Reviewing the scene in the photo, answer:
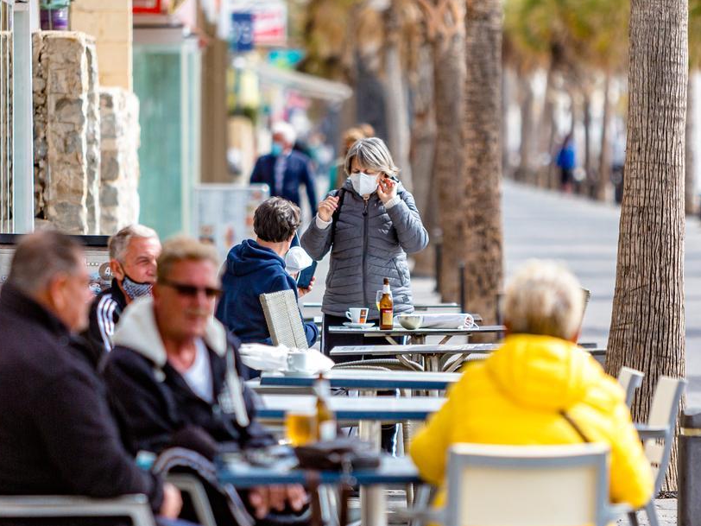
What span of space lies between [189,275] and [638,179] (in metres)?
7.55

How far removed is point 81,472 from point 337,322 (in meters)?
11.0

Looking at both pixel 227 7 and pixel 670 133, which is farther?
pixel 227 7

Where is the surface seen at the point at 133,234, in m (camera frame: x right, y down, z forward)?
(-0.89, -0.12, 14.23)

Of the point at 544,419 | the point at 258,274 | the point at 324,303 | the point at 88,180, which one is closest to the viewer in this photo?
the point at 544,419

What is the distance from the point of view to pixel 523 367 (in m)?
9.62

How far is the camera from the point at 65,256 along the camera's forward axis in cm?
969

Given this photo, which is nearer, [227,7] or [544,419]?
[544,419]

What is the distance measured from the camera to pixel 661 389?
13130 millimetres

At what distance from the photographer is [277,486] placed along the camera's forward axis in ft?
34.6

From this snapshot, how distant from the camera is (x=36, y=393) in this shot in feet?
30.8

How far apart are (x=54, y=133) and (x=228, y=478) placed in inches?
562

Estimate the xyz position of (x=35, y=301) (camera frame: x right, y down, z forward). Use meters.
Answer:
(-0.87, 0.11, 9.56)

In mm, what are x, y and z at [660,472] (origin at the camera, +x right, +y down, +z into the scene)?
(1177, 792, 13115)

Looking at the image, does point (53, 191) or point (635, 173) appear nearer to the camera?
point (635, 173)

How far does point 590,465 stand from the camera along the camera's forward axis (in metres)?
9.41

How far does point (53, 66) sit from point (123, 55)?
6297 mm

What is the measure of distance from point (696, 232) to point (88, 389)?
62176 mm

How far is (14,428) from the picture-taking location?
31.1 ft

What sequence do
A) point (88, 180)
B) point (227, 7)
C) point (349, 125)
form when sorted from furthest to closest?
point (349, 125), point (227, 7), point (88, 180)

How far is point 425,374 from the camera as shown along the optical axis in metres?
15.0

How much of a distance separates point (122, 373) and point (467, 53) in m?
22.0

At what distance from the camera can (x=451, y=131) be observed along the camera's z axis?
38674mm
